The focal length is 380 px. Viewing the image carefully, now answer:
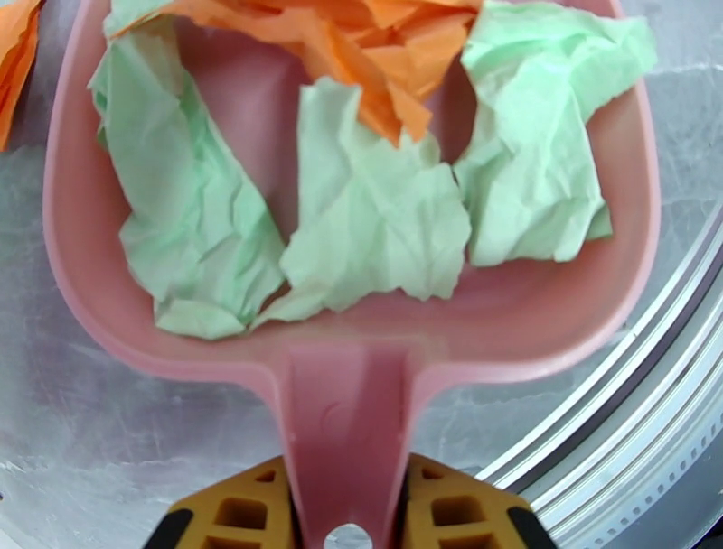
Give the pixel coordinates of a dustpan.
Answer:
(543,333)

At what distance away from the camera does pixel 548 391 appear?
117 mm

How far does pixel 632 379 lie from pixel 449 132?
0.133 metres

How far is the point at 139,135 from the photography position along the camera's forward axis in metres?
0.066

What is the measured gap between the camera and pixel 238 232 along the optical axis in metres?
0.078

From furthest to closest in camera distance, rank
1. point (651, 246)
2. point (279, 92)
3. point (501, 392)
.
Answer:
point (501, 392) → point (279, 92) → point (651, 246)

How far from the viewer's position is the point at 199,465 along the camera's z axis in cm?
12.6

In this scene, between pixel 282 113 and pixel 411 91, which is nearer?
pixel 411 91

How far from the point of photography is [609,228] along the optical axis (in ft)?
0.233

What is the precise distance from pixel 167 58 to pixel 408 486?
0.112 m

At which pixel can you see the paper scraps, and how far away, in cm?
(371,226), 7.5 cm

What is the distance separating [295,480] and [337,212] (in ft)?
0.172

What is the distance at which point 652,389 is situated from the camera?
0.125 metres

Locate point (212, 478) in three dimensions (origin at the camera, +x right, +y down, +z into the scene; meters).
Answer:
(-0.056, 0.078, 0.128)

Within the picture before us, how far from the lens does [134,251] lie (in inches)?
2.91

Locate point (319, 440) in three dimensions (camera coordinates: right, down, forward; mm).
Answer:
(-6, 30, 67)

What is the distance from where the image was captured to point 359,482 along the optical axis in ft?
0.225

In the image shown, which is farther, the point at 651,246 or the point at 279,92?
the point at 279,92
